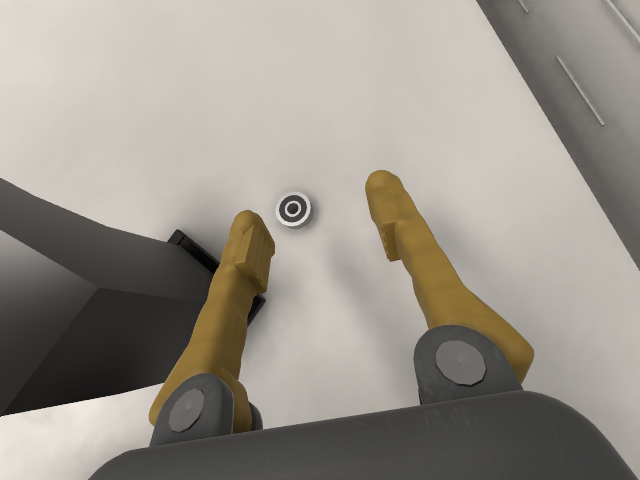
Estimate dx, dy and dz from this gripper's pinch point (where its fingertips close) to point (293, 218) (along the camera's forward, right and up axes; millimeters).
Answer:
(68, -20, 4)

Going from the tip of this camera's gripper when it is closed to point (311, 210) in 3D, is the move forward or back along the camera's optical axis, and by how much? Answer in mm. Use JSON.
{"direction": "forward", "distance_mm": 69}

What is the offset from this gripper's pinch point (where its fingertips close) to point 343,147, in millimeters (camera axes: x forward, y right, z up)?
(83, 23, 68)

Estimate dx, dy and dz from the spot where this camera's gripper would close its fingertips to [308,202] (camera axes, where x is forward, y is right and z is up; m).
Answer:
(0.067, -0.008, 0.017)

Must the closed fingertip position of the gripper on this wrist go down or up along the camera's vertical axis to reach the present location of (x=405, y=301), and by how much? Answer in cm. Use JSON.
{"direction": "down", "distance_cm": 5.8}

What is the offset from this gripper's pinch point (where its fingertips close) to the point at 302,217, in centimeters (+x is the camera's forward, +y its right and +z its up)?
(6.6, -1.2, 0.5)

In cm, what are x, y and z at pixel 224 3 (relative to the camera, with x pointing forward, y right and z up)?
(28.9, -11.1, 27.5)

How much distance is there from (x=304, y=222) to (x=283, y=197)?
0.093ft

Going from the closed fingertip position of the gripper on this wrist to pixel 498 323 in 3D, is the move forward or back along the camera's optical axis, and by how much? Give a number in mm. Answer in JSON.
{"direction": "back", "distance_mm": 78}

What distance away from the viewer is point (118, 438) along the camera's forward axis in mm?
200

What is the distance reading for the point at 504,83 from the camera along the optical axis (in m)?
0.203

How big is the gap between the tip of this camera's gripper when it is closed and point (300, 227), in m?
0.073

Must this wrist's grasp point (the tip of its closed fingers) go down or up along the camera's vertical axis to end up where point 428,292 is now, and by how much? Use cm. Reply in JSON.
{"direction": "down", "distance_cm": 2.8}

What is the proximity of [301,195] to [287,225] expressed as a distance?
0.090 feet

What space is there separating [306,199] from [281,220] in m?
0.027

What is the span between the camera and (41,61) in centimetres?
33.4

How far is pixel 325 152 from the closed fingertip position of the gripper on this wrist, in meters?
0.107

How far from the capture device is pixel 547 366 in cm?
15.7

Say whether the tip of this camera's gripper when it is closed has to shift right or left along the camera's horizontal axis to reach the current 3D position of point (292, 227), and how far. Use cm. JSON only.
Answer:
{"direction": "left", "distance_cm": 2.1}

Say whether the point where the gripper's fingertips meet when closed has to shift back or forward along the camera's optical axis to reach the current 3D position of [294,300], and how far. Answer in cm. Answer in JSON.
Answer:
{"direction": "forward", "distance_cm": 6.2}
